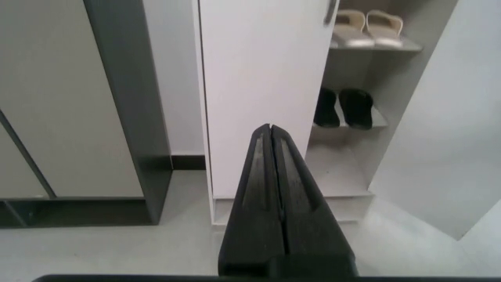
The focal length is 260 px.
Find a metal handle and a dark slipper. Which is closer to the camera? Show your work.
Metal handle: pixel (329, 15), depth ≈ 50.2 cm
Dark slipper: pixel (355, 99), depth ≈ 79.1 cm
Compare the depths: 50.2 < 79.1
Closer: metal handle
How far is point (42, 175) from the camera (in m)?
0.69
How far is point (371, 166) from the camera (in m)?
0.81
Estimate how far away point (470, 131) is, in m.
0.57
